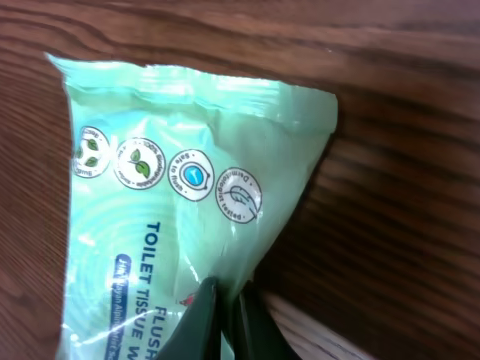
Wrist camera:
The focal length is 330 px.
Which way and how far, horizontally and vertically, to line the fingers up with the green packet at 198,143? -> 0.9 cm to the left / 3.9 cm up
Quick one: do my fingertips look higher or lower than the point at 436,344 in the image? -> higher
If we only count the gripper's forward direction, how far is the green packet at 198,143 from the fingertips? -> 2.6 cm
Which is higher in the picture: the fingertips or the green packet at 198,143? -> the green packet at 198,143
